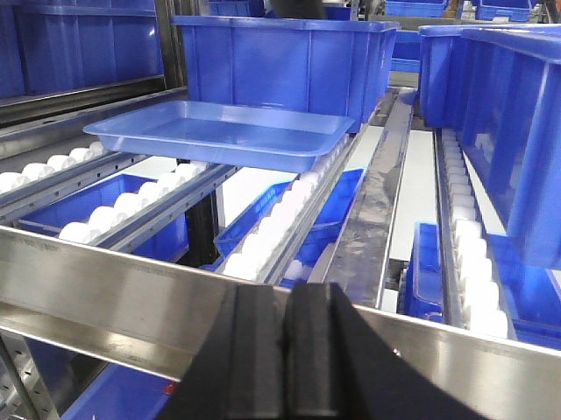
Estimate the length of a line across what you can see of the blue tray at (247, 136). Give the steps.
Real size ≈ 31.5 cm
Edge pixels: (100, 121), (335, 146)
Size in pixels = sqrt((335 - 100)^2 + (146 - 121)^2) = 236 px
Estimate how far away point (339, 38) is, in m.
0.697
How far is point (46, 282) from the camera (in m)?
0.328
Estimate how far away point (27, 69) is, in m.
0.814
